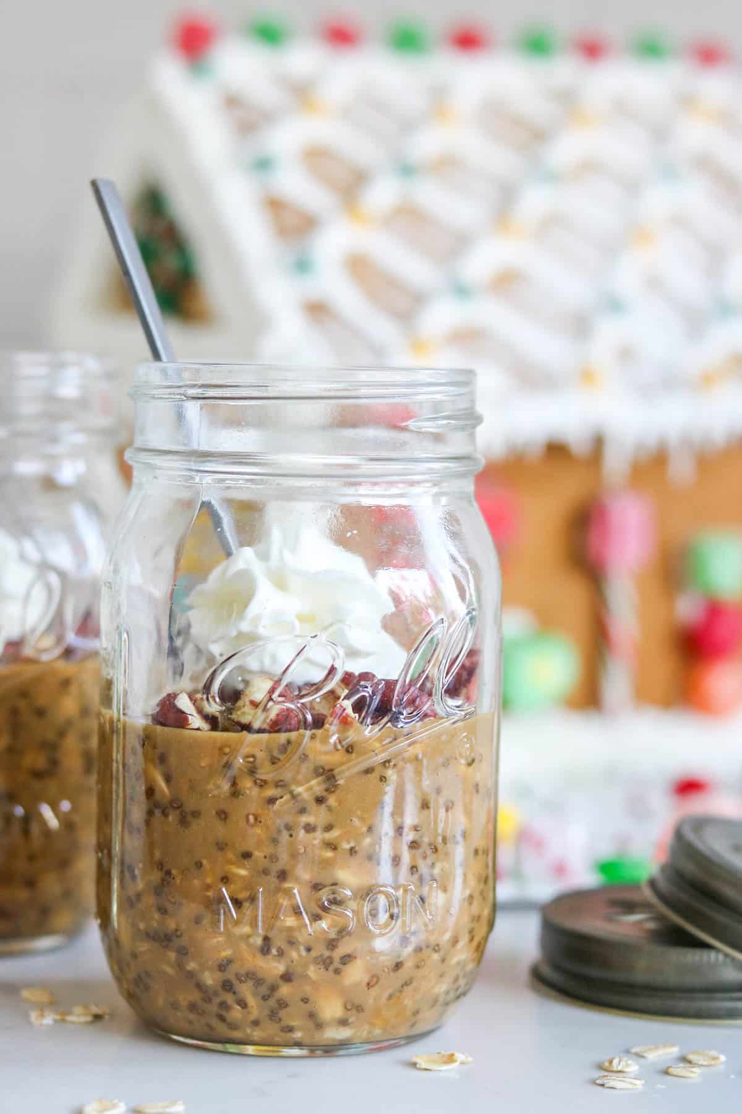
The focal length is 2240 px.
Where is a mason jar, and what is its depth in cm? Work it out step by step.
Location: (298, 708)
Edges: (293, 1054), (310, 374)
Span in the image = √((310 − 293)² + (1054 − 374)²) = 680 px
True span ≈ 12.4 cm
Depth = focal length × true span / span in the image = 2240 × 12.4 / 680 = 40.8 cm
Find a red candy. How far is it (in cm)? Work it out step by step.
Location: (498, 512)
Edges: (486, 480), (511, 544)
Span in the image = √((511 − 486)² + (544 − 480)²) = 69 px
True span ≈ 2.2 cm
Depth = focal length × true span / span in the image = 2240 × 2.2 / 69 = 71.4 cm
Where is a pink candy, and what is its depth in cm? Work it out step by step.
Location: (621, 533)
Edges: (609, 575), (631, 491)
Span in the image = √((631 − 609)² + (575 − 491)²) = 87 px
True span ≈ 2.8 cm
Depth = focal length × true span / span in the image = 2240 × 2.8 / 87 = 72.1 cm
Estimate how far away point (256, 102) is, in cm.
70.2
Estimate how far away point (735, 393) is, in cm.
74.6
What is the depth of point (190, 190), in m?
0.678
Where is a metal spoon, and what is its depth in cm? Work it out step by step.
Location: (154, 328)
Edges: (100, 178), (230, 556)
Span in the image = √((230 − 100)² + (556 − 178)²) = 400 px
True span ≈ 7.6 cm
Depth = focal length × true span / span in the image = 2240 × 7.6 / 400 = 42.6 cm
